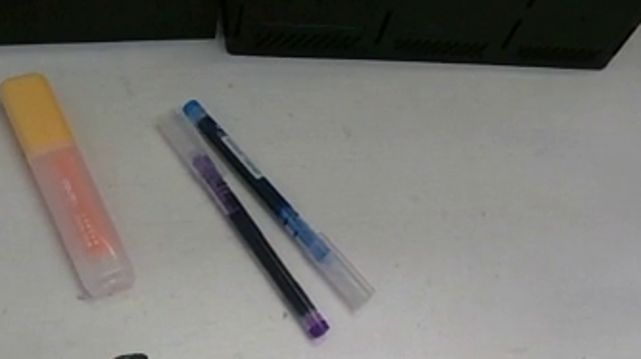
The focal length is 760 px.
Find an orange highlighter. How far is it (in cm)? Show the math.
Position in the image: (66, 181)
Endpoints: (17, 76), (113, 292)
Apparent size = sqrt((113 - 17)**2 + (292 - 76)**2) = 236 px
Physical size ~ 11.7 cm
Distance from the camera = focal length * physical size / apparent size = 760 * 11.7 / 236 = 37.7 cm
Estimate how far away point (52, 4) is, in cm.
36.9
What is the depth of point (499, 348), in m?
0.399
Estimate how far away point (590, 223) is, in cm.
45.0
